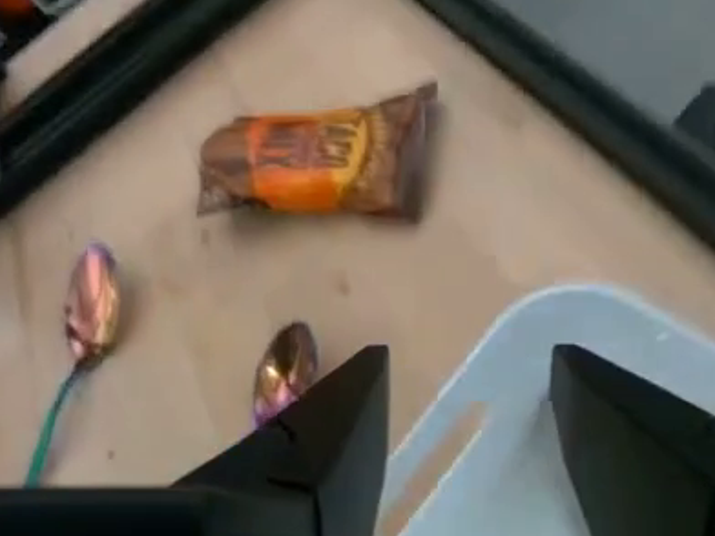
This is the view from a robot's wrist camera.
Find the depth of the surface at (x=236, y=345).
291 millimeters
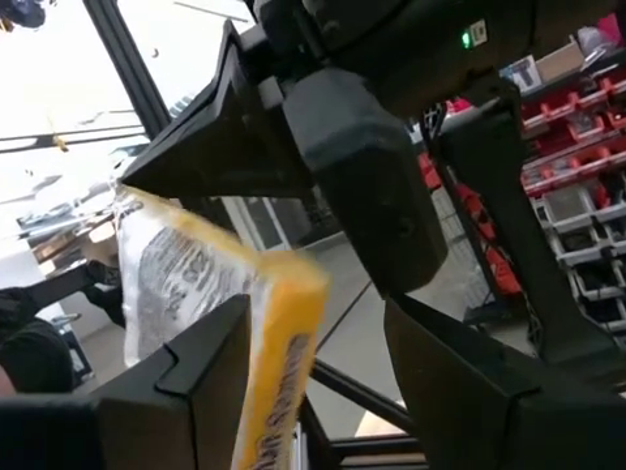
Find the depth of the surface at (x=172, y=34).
3755 millimeters
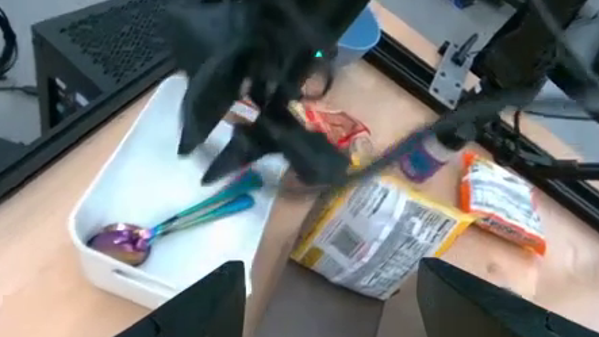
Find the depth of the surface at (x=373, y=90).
673 millimeters
